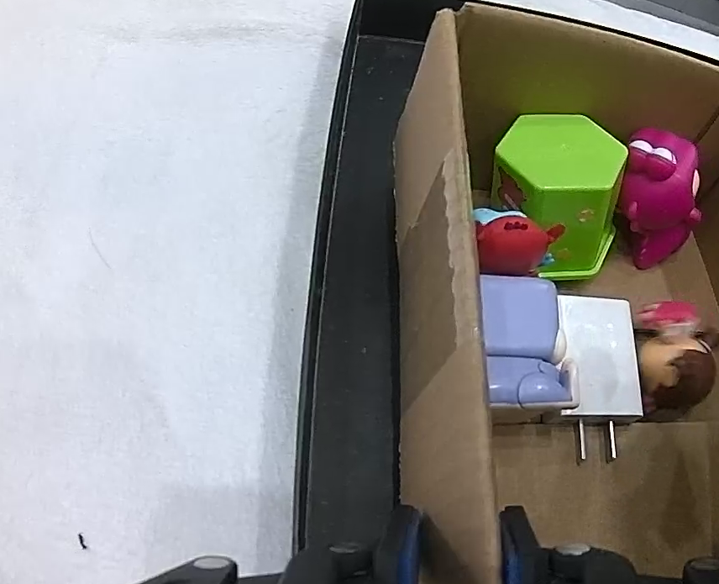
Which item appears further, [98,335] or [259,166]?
[259,166]

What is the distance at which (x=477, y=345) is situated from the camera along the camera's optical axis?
14.0 cm

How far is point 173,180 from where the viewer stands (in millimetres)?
277

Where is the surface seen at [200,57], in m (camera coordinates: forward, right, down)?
(0.317, -0.089, -0.128)

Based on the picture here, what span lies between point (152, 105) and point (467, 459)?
0.25 metres

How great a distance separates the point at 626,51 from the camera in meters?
0.21

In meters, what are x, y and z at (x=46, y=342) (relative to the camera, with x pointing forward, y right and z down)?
(0.233, -0.128, 0.016)

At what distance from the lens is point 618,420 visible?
21.6 centimetres

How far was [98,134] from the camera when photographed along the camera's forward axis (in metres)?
0.29

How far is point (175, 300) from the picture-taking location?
24.9 centimetres

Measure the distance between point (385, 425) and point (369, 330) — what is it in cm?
3.9

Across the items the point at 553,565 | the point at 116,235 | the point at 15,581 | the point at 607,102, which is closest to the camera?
the point at 553,565

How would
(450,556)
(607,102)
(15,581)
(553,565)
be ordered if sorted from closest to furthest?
(553,565) < (450,556) < (15,581) < (607,102)

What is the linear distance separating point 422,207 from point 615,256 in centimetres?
12.7

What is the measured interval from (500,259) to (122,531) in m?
0.16

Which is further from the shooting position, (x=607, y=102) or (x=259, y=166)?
(x=259, y=166)

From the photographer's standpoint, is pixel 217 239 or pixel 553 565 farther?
pixel 217 239

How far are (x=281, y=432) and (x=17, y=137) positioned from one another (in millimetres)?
207

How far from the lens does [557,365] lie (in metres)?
0.20

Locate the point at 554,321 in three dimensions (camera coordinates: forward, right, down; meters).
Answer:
(0.201, 0.065, 0.009)

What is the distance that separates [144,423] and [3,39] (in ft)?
0.87

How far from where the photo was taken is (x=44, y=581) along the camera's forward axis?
0.615ft

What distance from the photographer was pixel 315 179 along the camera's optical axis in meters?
0.29
